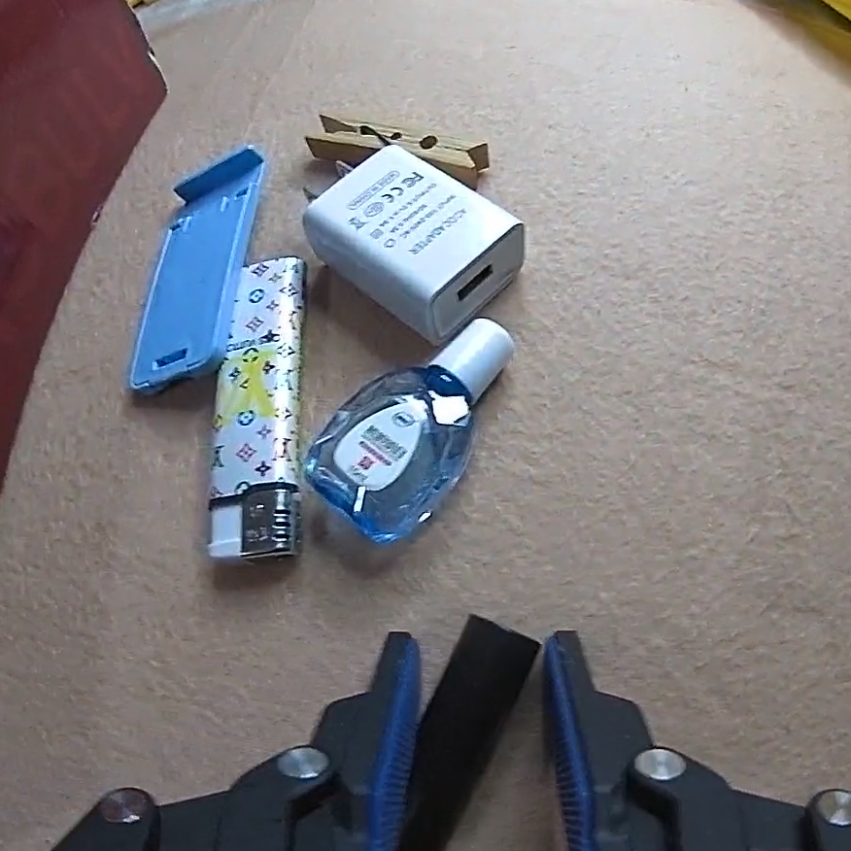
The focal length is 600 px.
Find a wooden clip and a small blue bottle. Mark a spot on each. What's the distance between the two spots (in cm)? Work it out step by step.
Wooden clip: pixel (350, 142), depth ≈ 15.7 cm
Small blue bottle: pixel (392, 449), depth ≈ 12.3 cm
Gap in the image plane ≈ 10.0 cm
Depth gap = 15.7 − 12.3 = 3.4 cm
Total distance = √(gap in the image plane² + depth gap²) = √(10.0² + 3.4²) = 10.6 cm
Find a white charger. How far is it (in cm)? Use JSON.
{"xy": [404, 230], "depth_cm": 13.2}
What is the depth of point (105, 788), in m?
0.12
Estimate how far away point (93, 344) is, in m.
0.16
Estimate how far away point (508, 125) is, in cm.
16.9
